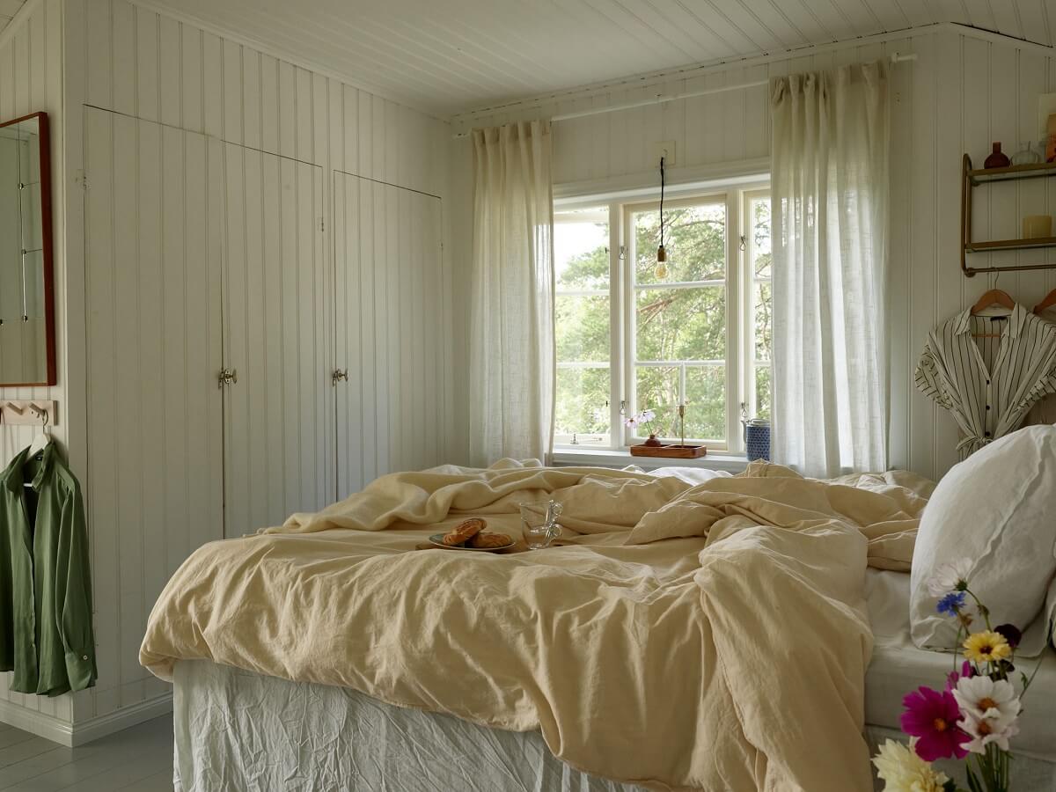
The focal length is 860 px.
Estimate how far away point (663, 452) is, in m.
4.129
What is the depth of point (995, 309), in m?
3.352
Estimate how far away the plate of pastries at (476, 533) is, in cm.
220.7
